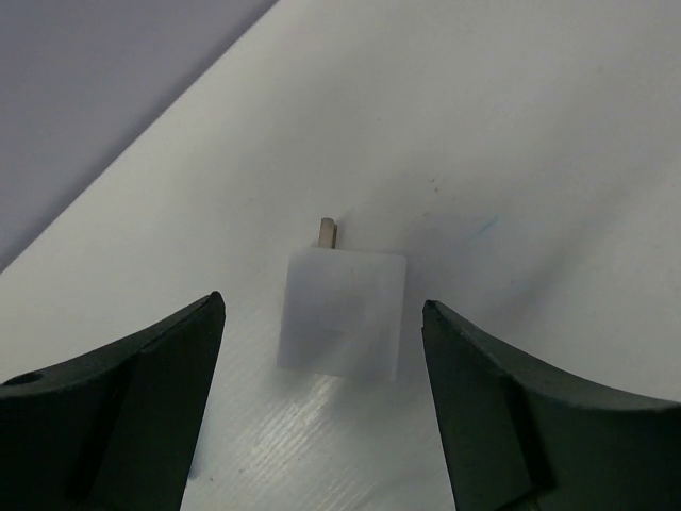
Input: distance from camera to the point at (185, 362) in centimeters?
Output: 11.5
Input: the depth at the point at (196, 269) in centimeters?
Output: 22.4
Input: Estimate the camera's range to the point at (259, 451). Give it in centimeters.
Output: 20.8
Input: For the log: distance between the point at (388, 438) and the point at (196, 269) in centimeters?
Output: 13.1
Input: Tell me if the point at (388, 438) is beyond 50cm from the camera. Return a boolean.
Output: False
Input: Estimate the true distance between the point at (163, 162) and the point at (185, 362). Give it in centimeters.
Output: 15.6
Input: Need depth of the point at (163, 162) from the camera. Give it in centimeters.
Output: 23.4
